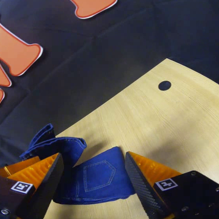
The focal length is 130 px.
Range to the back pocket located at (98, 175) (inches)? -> Roughly 12.7 inches.
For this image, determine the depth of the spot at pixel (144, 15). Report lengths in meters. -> Looks like 0.328 meters.
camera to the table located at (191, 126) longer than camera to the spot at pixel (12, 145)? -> no
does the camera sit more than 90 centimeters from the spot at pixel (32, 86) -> no
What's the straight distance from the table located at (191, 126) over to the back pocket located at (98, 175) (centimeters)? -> 30.7 centimeters
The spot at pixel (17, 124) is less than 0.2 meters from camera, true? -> no
